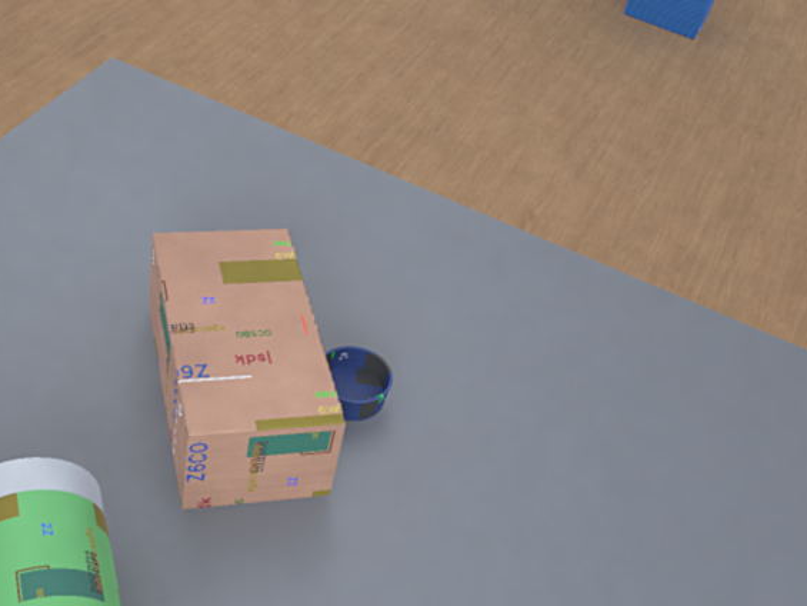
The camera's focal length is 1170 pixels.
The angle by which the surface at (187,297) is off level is 0°.
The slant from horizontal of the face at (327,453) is 90°.
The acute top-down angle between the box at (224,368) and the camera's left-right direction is 75°.
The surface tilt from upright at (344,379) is 90°.
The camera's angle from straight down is 48°.
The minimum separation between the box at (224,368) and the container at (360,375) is 0.2 inches.
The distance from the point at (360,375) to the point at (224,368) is 3.7 inches.
